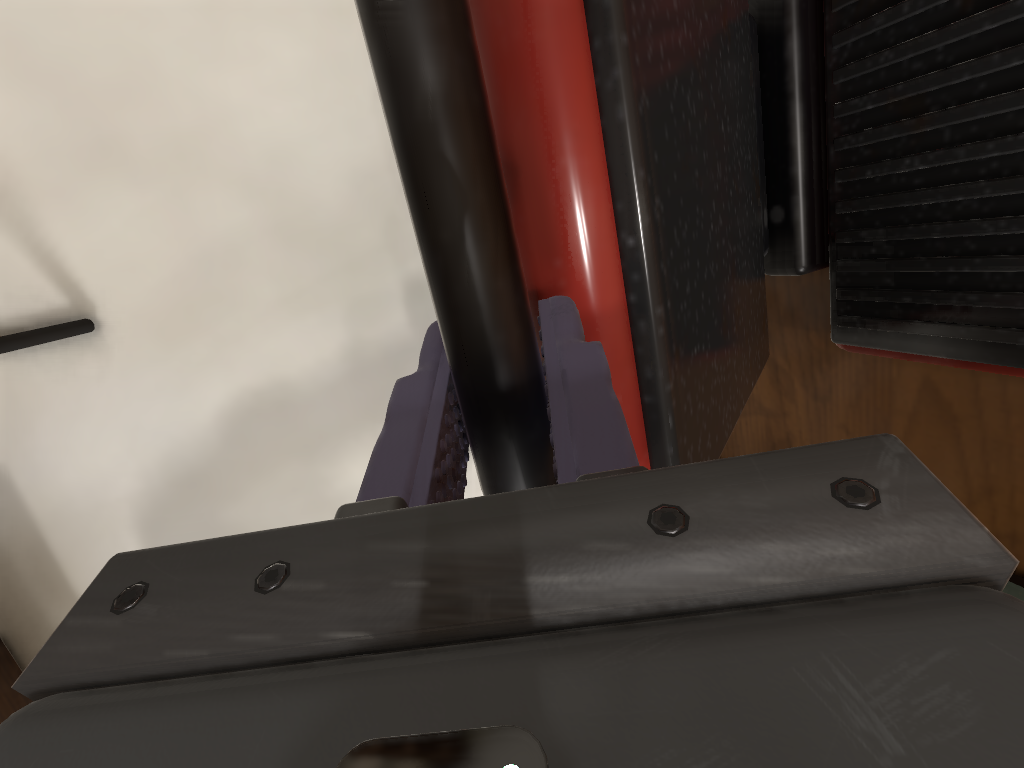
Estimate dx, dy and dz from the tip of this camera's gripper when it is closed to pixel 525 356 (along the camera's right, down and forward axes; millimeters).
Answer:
(5, 8, -40)

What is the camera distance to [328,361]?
0.43m

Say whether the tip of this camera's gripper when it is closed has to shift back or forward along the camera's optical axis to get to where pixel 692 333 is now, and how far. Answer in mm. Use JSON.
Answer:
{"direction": "forward", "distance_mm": 38}

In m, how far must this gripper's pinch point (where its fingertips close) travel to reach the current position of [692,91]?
0.13

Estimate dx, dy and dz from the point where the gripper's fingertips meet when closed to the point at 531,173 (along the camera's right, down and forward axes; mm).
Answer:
(8, -50, 1)

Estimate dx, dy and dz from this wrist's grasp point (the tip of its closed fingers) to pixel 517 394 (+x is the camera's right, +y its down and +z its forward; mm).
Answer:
(3, 17, -40)

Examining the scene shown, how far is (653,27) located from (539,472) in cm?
14.3

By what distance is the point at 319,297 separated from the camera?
0.42 meters

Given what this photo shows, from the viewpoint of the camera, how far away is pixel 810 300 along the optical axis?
406 millimetres

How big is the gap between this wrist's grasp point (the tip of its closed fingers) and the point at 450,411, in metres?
0.04

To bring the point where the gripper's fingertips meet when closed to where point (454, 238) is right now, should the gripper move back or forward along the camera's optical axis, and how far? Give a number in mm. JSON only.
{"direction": "back", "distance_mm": 51}

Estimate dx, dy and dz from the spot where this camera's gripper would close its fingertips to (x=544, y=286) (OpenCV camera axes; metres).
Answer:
(0.013, -0.018, 0.013)

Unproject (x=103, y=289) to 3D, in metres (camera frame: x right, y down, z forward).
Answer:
(-0.299, -0.069, 0.365)

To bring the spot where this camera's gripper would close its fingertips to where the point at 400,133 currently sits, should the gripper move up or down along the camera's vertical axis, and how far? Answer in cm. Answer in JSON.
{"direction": "up", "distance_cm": 3.5}

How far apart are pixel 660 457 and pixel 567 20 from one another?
0.14 metres

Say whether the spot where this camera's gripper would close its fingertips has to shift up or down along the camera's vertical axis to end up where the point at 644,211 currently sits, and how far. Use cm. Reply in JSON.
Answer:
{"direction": "up", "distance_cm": 3.8}

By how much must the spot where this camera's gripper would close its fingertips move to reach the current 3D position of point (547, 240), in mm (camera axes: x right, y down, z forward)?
(13, -31, 6)

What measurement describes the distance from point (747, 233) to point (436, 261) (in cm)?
23.1

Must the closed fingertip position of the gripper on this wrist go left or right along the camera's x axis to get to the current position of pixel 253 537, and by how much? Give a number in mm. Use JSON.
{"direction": "left", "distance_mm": 35}

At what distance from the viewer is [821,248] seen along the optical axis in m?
0.33
